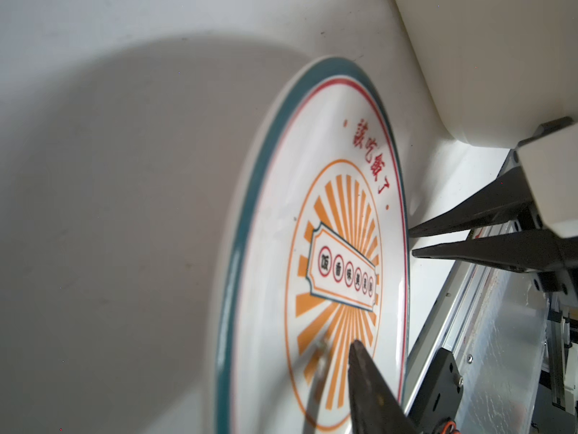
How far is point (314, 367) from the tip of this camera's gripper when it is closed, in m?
0.008

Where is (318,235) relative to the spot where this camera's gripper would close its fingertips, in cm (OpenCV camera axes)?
(0.5, -4.2, 0.9)

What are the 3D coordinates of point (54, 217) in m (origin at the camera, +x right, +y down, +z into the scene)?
(-0.065, 0.000, 0.074)

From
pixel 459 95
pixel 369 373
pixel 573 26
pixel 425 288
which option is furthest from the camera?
pixel 425 288

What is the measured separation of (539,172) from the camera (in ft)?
0.260

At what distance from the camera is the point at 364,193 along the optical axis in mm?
139

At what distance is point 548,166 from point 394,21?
140 millimetres

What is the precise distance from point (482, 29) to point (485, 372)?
1.279ft

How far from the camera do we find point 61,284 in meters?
0.076

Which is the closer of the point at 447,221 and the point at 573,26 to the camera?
the point at 573,26

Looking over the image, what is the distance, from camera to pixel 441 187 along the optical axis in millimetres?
218

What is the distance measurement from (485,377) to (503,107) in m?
0.347

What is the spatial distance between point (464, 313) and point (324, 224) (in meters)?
0.273

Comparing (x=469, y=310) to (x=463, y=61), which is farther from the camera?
(x=469, y=310)

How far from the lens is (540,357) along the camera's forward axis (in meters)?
0.574

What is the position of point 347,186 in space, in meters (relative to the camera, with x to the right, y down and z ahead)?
(0.030, -0.015, 0.123)

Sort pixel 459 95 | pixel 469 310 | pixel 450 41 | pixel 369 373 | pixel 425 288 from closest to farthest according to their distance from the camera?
pixel 369 373, pixel 450 41, pixel 459 95, pixel 425 288, pixel 469 310

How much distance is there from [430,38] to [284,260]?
0.565 ft

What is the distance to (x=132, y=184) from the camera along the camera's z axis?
83mm

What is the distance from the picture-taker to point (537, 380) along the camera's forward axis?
565 millimetres

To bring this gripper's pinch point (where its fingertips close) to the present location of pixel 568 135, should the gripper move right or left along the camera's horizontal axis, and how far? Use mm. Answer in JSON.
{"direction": "right", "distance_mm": 87}

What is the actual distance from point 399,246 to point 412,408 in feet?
0.492

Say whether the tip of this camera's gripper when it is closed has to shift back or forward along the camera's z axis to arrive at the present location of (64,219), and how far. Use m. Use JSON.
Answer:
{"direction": "back", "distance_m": 0.020}

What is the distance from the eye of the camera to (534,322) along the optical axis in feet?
1.669

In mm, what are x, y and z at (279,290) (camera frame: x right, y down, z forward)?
(-3, 23, 82)

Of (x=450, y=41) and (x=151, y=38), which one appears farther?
(x=450, y=41)

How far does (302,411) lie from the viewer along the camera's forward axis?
90 millimetres
